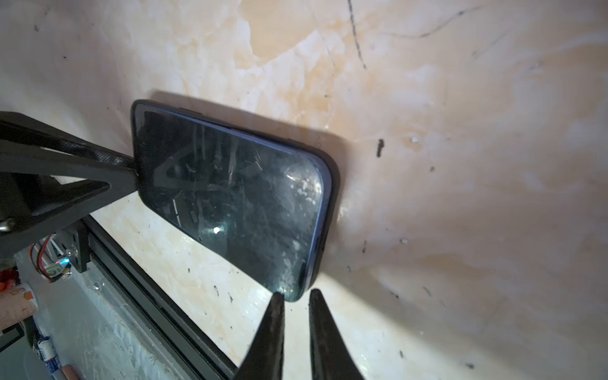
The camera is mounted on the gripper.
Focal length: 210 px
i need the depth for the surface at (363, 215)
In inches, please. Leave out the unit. 3.8
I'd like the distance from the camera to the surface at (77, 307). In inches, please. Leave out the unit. 13.2
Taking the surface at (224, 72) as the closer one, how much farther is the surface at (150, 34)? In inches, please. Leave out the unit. 0.9
